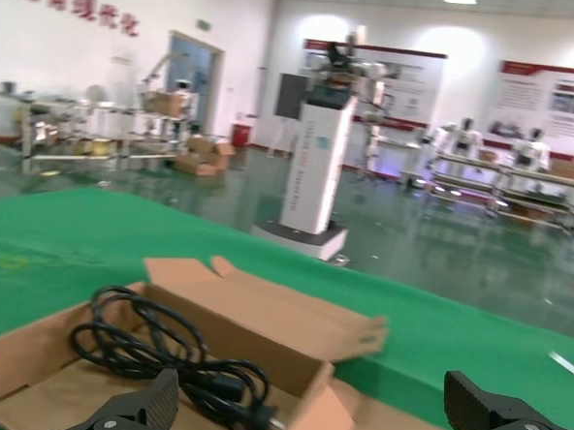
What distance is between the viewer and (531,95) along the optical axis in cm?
564.9

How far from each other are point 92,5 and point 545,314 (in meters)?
5.60

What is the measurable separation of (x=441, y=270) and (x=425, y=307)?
8.993ft

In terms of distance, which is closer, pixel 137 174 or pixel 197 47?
pixel 137 174

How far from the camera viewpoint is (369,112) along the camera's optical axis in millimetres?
2657

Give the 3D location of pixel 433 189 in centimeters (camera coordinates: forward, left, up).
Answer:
(592.0, -227.7, 39.8)

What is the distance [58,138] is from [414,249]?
4.09 meters

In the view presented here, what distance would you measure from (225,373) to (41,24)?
5174 mm

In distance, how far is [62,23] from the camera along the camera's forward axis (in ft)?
14.19

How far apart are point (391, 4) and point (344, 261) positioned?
496.2 cm

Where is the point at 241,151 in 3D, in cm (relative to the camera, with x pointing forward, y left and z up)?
(692.1, 82.0, 115.1)

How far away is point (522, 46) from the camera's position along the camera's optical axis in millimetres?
5612

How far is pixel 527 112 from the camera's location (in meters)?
5.69

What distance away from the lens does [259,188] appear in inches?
188.88

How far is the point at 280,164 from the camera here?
250.39 inches

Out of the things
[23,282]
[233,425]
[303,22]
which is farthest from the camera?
[303,22]

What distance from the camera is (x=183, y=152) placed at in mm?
5425

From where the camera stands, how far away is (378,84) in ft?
8.50

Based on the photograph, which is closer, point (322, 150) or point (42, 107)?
point (322, 150)

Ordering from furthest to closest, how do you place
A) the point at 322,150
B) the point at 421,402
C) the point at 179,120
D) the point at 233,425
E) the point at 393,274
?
the point at 179,120 → the point at 393,274 → the point at 322,150 → the point at 421,402 → the point at 233,425

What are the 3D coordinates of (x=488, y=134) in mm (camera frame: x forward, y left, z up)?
(5911, -3117, 1255)

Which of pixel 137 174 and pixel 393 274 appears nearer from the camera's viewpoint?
pixel 393 274

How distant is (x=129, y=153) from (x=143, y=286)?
5119mm
